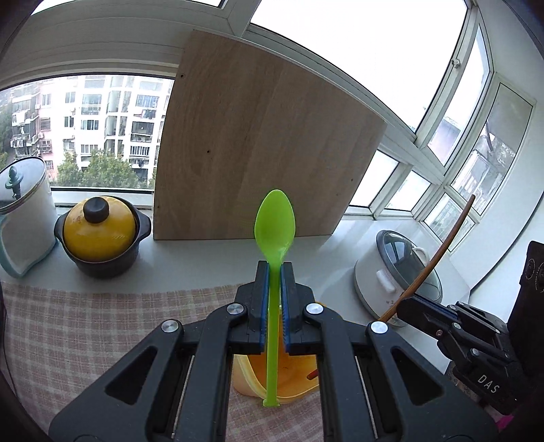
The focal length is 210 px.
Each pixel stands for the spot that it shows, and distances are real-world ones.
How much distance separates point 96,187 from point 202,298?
1.285 ft

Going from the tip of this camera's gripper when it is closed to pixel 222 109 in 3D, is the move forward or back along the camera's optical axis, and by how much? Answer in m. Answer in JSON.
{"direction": "forward", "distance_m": 0.187}

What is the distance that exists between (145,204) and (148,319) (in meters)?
0.280

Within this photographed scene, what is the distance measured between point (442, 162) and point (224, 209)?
144.1 centimetres

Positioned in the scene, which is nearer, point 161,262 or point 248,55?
point 248,55

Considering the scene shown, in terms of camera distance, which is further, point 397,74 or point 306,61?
point 397,74

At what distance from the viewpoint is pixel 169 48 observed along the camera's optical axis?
0.747 feet

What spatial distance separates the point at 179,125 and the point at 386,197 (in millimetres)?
952

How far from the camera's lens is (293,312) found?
7.7cm

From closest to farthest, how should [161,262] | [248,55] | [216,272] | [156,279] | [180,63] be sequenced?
[180,63]
[248,55]
[156,279]
[161,262]
[216,272]

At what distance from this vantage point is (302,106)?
0.378 meters

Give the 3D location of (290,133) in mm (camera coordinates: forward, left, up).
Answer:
(406, -37, 166)

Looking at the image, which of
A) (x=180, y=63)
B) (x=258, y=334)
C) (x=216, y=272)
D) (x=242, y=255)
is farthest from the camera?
(x=242, y=255)

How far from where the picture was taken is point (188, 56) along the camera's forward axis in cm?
23.5

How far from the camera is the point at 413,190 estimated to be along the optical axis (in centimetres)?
117.8

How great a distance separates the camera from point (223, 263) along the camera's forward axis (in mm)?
439

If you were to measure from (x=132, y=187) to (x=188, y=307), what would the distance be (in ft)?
1.096

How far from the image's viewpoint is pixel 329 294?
0.485m

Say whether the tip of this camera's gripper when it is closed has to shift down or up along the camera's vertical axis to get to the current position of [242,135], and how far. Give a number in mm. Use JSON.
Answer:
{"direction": "up", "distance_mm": 180}

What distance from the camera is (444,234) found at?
4.132ft

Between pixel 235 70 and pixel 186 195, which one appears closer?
pixel 235 70

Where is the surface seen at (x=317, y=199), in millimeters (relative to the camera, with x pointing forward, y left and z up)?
(562, -120, 43)

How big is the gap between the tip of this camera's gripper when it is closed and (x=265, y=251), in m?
0.015

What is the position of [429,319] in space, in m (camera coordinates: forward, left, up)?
(0.097, -0.104, -0.070)

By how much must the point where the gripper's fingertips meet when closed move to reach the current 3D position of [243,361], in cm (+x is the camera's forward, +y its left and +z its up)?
(4.4, 3.0, -11.5)

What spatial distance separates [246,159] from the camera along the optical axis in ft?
1.304

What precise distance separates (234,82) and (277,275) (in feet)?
1.044
